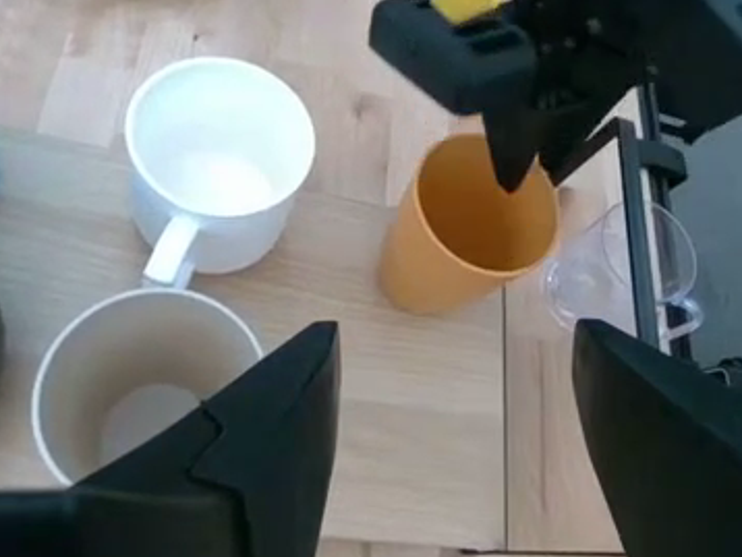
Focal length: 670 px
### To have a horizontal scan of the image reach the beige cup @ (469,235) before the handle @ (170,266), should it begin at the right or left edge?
right

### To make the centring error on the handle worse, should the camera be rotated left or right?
right

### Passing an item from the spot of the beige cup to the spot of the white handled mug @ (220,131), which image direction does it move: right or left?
left

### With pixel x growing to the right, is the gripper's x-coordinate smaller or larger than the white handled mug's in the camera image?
larger

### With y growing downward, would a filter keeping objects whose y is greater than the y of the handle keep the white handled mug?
no

